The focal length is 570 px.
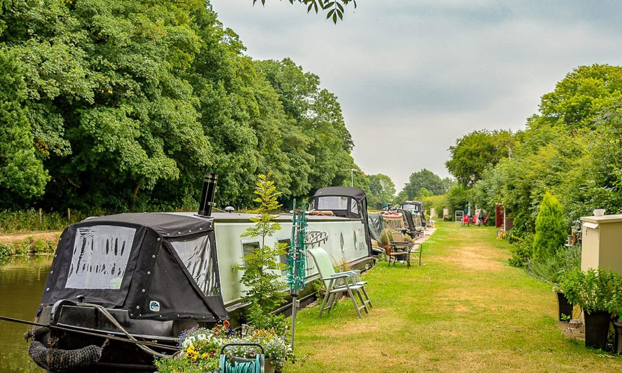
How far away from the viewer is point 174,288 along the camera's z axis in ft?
20.0

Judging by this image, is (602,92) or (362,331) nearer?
(362,331)

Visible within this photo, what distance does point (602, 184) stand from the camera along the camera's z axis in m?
13.3

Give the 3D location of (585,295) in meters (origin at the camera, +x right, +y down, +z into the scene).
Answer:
(3.38, 1.34, 7.02)

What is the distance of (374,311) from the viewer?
10.1 meters

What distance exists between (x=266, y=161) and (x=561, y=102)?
2415cm

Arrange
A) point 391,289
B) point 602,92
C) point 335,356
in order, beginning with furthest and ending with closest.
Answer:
point 602,92 → point 391,289 → point 335,356

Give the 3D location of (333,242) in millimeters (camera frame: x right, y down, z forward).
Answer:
(561, 1409, 14200)

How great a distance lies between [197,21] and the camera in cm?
3541

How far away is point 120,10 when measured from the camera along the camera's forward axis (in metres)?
27.6

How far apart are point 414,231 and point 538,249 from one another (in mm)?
15078

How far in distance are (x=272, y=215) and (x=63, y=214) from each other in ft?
71.4

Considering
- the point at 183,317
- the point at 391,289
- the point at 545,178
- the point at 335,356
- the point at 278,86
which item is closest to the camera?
the point at 183,317

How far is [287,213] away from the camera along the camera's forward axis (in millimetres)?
13418

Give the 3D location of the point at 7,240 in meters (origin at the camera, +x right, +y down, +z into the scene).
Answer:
(-10.49, 1.88, 19.56)

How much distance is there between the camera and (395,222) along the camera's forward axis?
1084 inches

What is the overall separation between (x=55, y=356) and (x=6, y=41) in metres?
20.8

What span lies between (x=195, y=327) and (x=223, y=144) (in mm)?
29096

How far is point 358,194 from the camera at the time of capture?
18498mm

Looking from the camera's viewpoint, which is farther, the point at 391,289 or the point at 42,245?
the point at 42,245

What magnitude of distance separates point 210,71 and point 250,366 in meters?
32.6

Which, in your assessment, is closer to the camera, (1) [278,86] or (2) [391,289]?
(2) [391,289]

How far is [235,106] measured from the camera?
35.6 m
